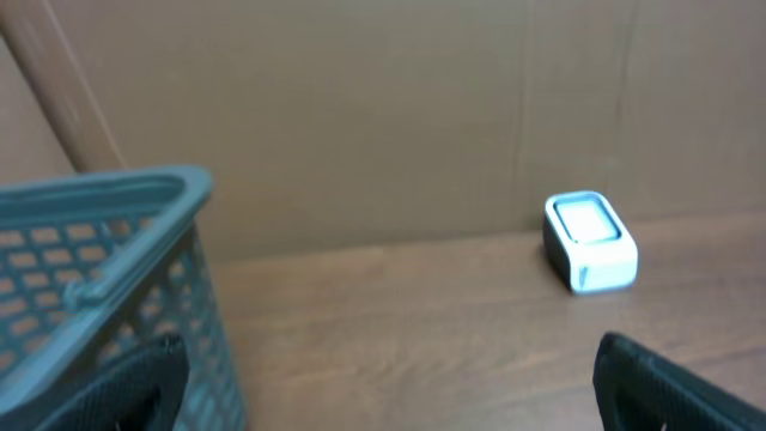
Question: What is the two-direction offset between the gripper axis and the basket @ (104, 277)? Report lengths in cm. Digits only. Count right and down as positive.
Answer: (-13.3, 3.5)

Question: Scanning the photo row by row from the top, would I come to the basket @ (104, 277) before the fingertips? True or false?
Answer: True

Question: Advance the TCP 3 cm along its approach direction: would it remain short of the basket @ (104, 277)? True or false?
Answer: True

